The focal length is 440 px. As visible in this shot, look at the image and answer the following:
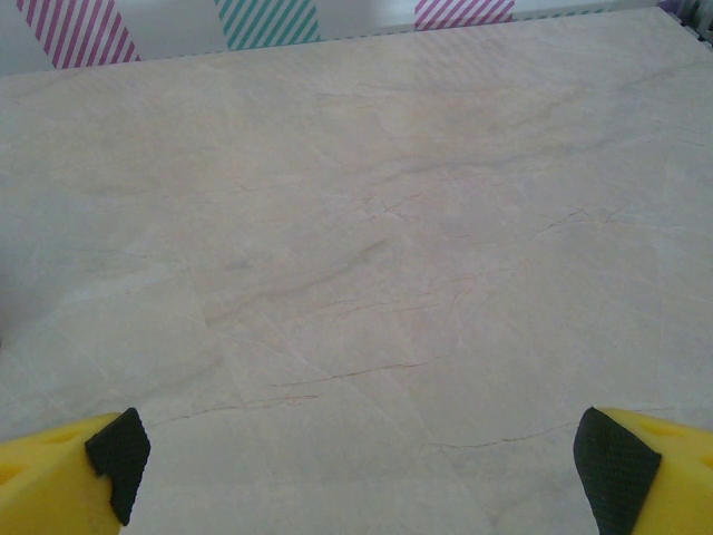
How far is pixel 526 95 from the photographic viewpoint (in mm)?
297

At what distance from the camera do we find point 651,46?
0.324m

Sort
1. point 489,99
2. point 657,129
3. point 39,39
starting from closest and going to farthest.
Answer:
1. point 657,129
2. point 489,99
3. point 39,39

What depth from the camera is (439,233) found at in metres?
0.223

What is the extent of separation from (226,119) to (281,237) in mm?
133

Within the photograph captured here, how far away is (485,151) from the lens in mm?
262

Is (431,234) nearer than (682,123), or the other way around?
(431,234)

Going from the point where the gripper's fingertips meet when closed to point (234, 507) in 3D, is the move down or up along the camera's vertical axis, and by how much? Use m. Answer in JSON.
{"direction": "down", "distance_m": 0.047}

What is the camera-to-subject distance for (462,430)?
15.9 cm

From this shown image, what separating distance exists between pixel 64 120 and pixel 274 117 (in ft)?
0.561

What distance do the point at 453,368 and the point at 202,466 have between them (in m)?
0.102

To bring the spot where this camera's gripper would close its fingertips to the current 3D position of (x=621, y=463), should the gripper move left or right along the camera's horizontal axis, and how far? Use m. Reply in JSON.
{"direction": "right", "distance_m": 0.047}

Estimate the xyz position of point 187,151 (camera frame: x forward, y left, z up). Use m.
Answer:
(0.292, 0.110, 0.079)

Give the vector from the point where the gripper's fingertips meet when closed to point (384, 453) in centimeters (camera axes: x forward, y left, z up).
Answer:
(6.4, -1.1, -3.1)

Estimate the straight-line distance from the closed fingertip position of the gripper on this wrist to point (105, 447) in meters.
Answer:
0.049

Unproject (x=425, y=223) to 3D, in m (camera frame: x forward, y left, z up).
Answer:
(0.228, -0.038, 0.024)

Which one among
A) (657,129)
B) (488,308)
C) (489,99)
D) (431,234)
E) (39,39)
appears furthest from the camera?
(39,39)

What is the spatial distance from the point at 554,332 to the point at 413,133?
0.158m

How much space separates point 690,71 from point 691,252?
17.6cm

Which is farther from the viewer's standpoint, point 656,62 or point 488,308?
point 656,62

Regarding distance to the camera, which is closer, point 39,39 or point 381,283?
point 381,283

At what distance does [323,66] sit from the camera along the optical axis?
0.353 meters

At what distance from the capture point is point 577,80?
303mm

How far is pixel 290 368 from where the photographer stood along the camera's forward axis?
18.2 cm

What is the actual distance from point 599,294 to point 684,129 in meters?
0.146

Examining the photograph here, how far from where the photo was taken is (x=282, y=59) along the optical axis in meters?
0.368

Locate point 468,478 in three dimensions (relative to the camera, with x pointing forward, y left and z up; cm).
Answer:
(14.9, -4.0, -7.2)
